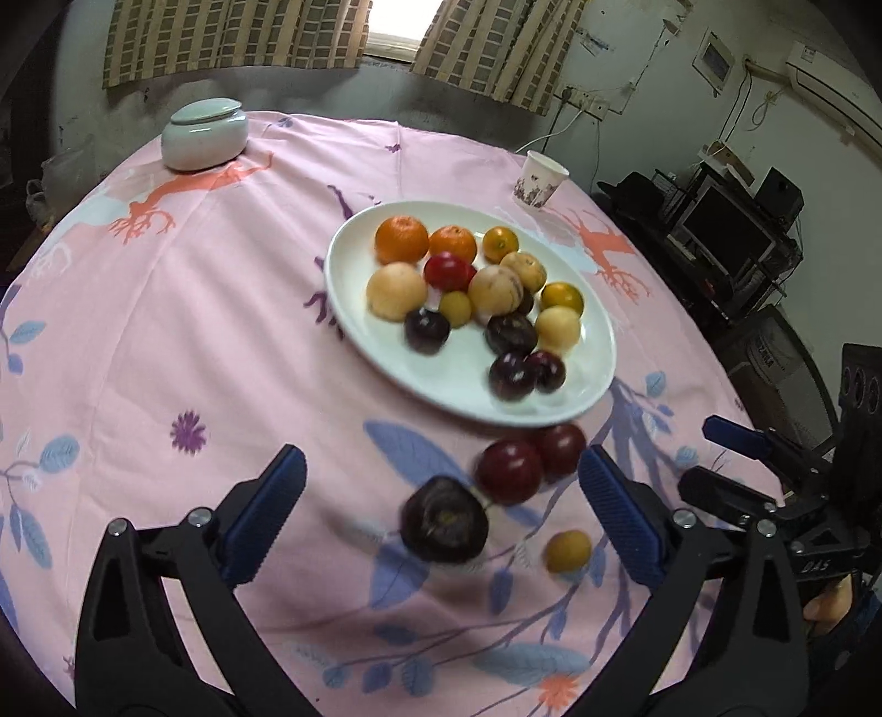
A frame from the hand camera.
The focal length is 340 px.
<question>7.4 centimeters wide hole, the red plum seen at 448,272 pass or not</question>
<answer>yes</answer>
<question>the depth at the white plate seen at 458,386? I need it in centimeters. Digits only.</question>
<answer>22.9</answer>
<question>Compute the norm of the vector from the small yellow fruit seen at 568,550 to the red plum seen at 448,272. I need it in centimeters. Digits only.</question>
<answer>20.5</answer>
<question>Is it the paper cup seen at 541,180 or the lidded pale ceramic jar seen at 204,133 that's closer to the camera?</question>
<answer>lidded pale ceramic jar</answer>
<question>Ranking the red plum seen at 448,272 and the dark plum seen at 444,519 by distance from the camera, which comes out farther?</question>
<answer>red plum</answer>
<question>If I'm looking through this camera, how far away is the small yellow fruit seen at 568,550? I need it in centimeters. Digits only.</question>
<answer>16.0</answer>
